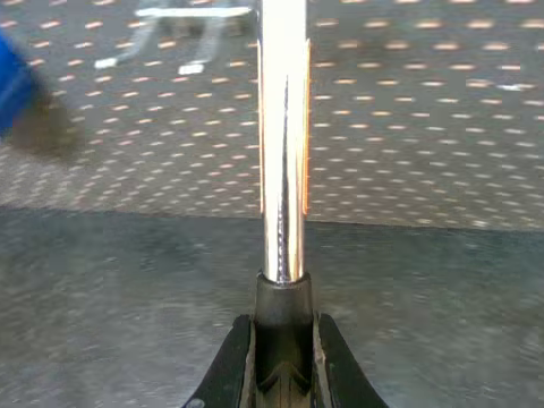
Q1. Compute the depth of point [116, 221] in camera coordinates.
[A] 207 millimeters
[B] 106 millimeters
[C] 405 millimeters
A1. C

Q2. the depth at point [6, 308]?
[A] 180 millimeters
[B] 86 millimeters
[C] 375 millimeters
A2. C

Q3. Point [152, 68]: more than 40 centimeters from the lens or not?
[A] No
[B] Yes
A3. A

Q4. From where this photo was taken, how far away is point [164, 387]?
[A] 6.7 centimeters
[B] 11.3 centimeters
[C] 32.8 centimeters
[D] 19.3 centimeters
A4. C

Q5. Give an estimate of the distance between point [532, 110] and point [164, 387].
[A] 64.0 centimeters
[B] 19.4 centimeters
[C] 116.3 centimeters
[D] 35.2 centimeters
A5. D

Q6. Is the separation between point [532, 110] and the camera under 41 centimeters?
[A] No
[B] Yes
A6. B

